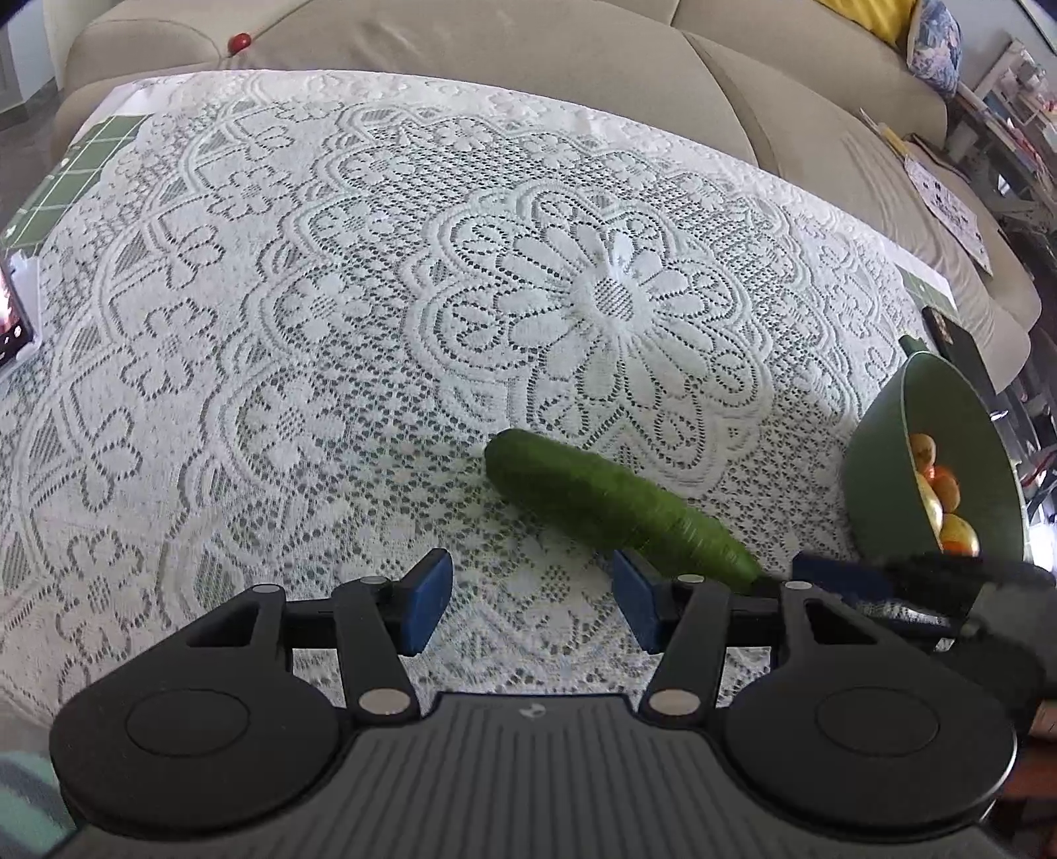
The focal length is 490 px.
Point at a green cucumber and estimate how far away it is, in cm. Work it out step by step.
Pixel: (581, 493)
Edge pixels: (604, 551), (641, 477)
Span in pixels = sqrt((641 - 604)**2 + (551 - 477)**2) = 83 px
True span ~ 3.7 cm
Distance = focal length * true span / span in pixels = 490 * 3.7 / 83 = 21.8 cm
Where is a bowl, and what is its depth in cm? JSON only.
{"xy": [930, 398], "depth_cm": 30.0}
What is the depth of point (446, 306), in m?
0.28
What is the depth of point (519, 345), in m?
0.28
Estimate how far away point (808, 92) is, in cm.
76.8
